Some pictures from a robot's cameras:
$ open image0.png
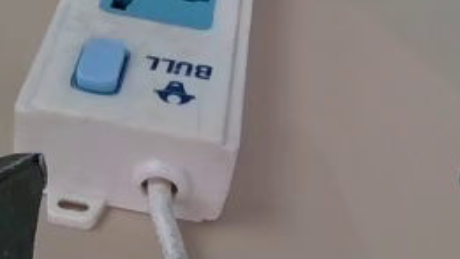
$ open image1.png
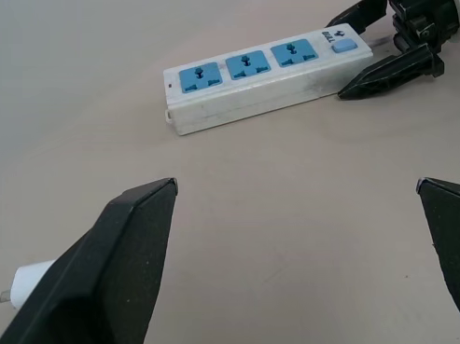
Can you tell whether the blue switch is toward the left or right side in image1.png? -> Right.
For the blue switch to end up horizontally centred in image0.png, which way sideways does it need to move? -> Right.
